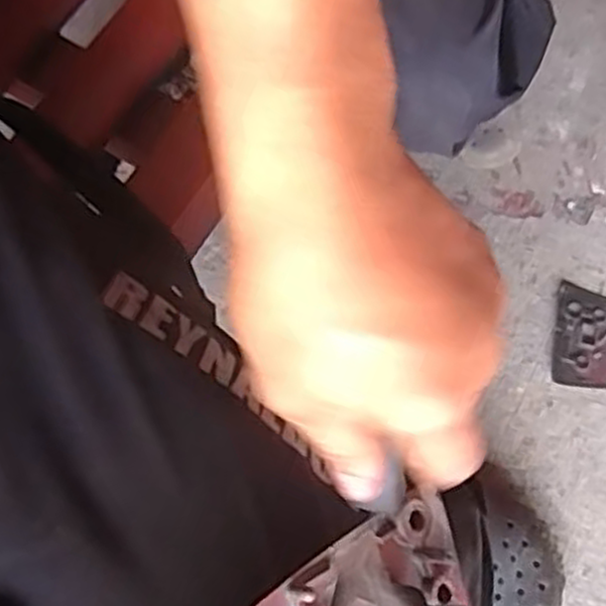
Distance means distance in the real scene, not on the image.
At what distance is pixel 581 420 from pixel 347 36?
0.80 metres

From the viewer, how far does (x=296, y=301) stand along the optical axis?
222mm

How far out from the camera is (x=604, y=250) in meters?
0.97

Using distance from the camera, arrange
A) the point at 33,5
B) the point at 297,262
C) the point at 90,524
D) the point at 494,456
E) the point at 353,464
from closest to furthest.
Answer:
the point at 297,262, the point at 353,464, the point at 90,524, the point at 33,5, the point at 494,456

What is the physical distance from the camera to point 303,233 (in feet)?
0.71

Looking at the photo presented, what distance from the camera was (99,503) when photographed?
0.36m

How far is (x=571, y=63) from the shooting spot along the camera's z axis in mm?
1041

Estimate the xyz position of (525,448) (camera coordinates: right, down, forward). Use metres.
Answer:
(0.267, 0.175, 0.900)

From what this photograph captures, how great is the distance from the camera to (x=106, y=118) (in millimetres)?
628

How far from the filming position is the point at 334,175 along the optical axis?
0.698 feet

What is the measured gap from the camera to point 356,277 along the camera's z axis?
21.8cm

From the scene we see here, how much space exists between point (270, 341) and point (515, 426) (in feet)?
2.43

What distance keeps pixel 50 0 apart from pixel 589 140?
2.285 feet

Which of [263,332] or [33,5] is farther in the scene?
[33,5]

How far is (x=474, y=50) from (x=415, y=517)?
32.6 cm

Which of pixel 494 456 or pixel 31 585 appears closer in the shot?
pixel 31 585

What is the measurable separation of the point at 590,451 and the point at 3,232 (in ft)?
2.44

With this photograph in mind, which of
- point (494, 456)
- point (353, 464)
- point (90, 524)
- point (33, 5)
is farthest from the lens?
point (494, 456)

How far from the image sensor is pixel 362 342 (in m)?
0.22

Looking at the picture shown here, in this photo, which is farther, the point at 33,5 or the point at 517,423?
the point at 517,423

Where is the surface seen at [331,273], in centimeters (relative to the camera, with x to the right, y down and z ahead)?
(0.8, -0.8, 21.7)

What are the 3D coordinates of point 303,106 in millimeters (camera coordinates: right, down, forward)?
(1, -52, 204)

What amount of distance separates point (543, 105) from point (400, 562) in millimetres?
855
